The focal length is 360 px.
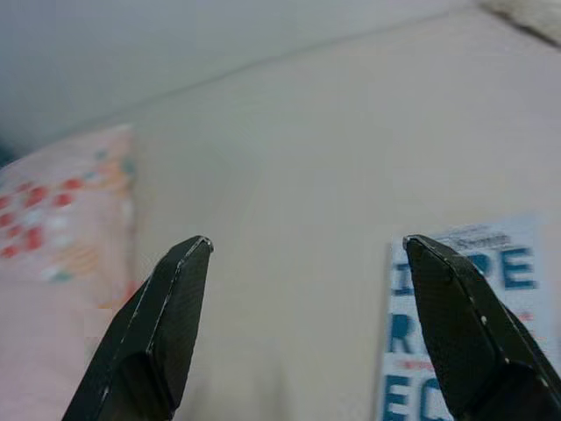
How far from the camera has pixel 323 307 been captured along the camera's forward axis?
1.352 feet

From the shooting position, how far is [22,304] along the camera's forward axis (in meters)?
0.383

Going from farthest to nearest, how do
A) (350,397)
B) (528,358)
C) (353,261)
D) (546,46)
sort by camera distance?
(546,46) → (353,261) → (350,397) → (528,358)

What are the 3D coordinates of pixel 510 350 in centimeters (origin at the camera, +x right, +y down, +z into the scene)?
(4.2, 2.6, 6.7)

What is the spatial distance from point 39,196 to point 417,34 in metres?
0.823

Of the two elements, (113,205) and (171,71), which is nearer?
(113,205)

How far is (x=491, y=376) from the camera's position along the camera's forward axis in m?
0.068

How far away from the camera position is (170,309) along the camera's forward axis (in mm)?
77

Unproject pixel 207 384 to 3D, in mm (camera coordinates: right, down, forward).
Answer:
(-82, 183, 381)

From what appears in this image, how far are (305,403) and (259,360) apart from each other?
0.067m

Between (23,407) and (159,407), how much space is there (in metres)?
0.333

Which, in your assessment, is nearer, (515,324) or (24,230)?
(515,324)

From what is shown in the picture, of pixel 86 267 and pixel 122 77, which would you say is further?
pixel 122 77

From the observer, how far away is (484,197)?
0.472 metres

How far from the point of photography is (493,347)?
6.8 cm

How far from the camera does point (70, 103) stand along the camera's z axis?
84.9 cm

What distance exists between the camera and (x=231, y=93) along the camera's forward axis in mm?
817

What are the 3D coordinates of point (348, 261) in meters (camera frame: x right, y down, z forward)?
(0.079, 0.062, 0.447)

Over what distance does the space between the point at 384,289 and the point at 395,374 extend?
9.5cm

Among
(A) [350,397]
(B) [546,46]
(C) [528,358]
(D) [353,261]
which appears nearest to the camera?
(C) [528,358]

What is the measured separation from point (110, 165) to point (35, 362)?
35.1cm

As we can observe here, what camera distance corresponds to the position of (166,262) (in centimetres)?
8.7

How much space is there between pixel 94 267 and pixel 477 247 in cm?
44.2
